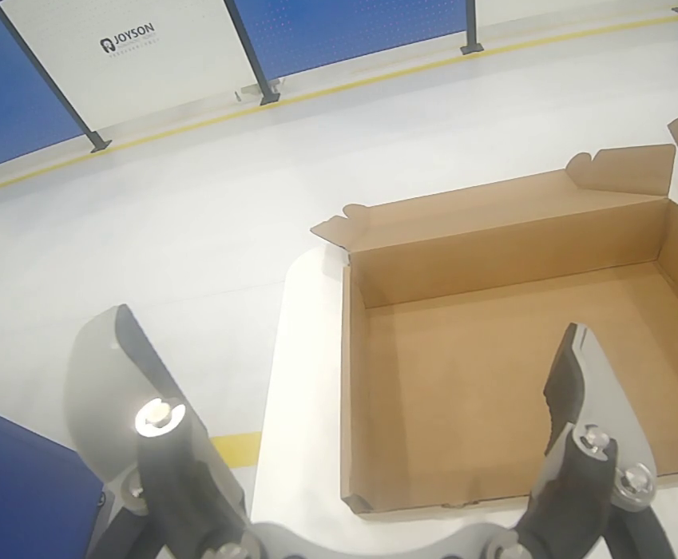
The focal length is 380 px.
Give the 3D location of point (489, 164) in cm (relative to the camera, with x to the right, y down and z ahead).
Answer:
(70.5, -54.0, 177.1)

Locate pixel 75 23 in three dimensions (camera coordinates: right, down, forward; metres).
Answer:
(-1.812, -1.756, 2.775)

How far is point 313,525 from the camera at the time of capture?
27.7 cm

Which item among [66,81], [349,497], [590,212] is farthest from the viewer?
[66,81]

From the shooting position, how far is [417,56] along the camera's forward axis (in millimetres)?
2909

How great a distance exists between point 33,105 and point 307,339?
155.68 inches

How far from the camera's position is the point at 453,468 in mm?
276

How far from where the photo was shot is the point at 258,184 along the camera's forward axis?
7.317ft

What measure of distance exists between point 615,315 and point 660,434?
0.373 feet

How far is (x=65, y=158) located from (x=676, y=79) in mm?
4454

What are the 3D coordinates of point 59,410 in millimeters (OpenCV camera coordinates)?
(-1053, 493, 1466)

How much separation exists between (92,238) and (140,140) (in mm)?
1292

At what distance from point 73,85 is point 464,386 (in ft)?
12.65

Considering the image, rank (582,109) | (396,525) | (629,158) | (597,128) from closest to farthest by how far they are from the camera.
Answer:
1. (396,525)
2. (629,158)
3. (597,128)
4. (582,109)

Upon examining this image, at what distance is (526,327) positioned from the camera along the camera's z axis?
0.34 m

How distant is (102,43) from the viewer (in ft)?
9.43

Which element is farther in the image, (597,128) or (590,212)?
(597,128)

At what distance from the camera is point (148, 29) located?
2808 millimetres

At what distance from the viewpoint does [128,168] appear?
9.545 feet

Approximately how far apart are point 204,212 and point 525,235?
6.760 feet

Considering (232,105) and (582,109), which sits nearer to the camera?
(582,109)

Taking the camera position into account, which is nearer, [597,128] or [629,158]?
[629,158]

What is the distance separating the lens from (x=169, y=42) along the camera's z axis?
2875mm
